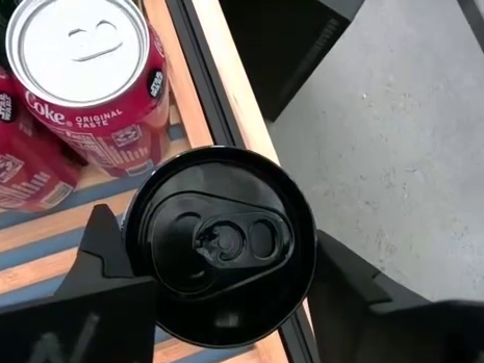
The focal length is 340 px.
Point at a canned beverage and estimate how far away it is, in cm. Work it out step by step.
Location: (83, 45)
Edges: (20, 88), (167, 88)
Size in pixels = 167 - 20 = 147 px
Real size ≈ 5.7 cm
Depth = focal length * real size / size in pixels = 340 * 5.7 / 147 = 13.2 cm
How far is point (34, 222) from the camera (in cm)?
22.9
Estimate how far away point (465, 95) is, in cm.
116.5
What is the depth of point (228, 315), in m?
0.098
